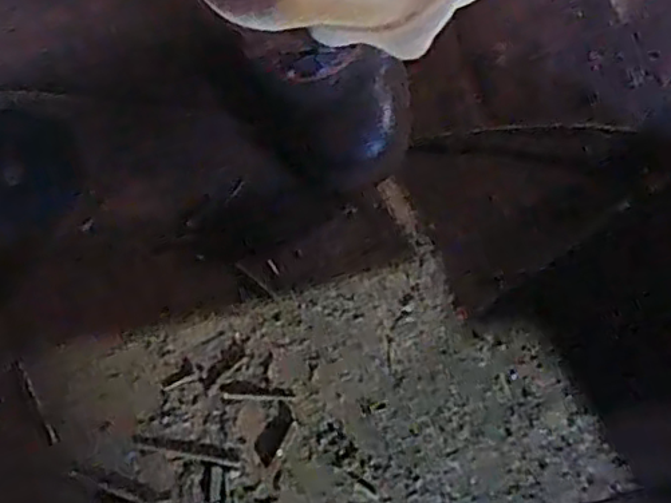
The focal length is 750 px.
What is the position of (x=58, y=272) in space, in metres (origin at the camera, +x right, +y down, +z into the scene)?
(-0.212, 0.016, 0.570)

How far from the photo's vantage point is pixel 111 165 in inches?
22.99

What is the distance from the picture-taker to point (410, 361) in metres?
0.569

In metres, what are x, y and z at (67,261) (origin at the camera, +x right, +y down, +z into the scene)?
(-0.205, 0.008, 0.572)

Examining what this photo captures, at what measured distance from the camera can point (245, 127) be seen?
0.578 m

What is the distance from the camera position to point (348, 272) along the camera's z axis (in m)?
0.571

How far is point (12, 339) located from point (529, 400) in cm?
38.9

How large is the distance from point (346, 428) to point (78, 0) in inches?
15.66

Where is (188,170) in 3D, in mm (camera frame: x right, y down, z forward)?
(-115, -64, 583)

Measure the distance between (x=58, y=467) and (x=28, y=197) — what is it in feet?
0.671

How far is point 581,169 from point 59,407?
0.436m

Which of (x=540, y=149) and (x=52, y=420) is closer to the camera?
(x=52, y=420)

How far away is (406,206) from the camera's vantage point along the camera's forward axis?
0.580 metres

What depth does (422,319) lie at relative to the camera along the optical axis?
0.575 metres

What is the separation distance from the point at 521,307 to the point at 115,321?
311 millimetres

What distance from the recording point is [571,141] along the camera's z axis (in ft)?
1.950

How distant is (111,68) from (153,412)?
0.272 meters

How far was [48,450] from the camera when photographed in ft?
1.776

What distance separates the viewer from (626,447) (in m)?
0.563
